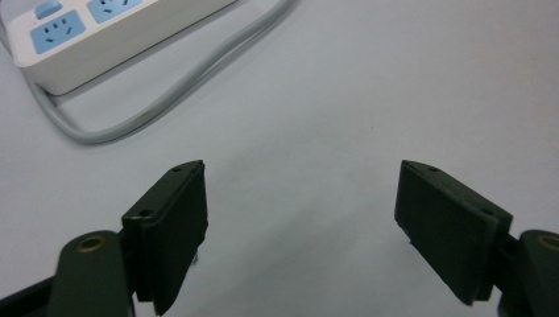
does the point at [319, 283] sit closer to the lens than the point at [295, 189] does
yes
does the point at [240, 182] sit closer to the lens than the point at [75, 91] does
yes
The point at [405, 35] and the point at [49, 33]: distance?
24.0 centimeters
At what distance from the camera does the point at [405, 35] appear?
18.7 centimeters
The point at [49, 33] — depth?
19.3 centimeters
How far apart, point to point, are the point at [240, 182] and the point at [75, 91]?
15.0 centimeters
Roughly how far is the point at [295, 189] from the point at [319, 283] in the actual scene?
4.5 centimeters
Let me know the depth of the point at [218, 93].
18.4 centimeters
